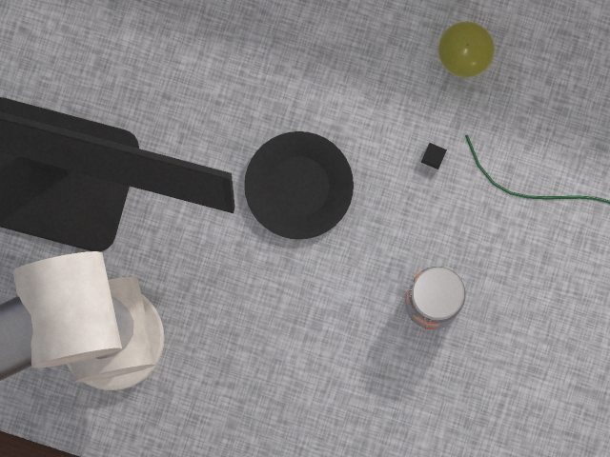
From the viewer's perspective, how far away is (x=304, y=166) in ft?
12.432

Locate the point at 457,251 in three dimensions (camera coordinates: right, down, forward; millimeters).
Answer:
(204, 31, 3782)

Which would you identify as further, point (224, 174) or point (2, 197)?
point (2, 197)

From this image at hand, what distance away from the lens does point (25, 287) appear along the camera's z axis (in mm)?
3254

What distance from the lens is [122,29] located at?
3813 mm

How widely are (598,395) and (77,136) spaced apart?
86.0 cm

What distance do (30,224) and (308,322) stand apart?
0.395 m

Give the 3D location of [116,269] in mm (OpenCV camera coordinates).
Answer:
(-252, 56, 3774)

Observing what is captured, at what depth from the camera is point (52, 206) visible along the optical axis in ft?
12.378

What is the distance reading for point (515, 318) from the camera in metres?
3.772

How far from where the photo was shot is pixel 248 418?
375.2 centimetres

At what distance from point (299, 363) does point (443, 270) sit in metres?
0.253

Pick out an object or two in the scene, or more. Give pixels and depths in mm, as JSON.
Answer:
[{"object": "block", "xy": [434, 155], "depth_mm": 3771}, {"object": "jar", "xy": [435, 298], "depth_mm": 3642}]

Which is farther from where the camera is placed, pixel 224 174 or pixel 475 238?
pixel 475 238

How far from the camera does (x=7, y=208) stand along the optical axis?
3.772 meters

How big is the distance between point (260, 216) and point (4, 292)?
35.8cm

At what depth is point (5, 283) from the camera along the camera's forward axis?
3.770m

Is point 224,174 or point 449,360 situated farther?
point 449,360
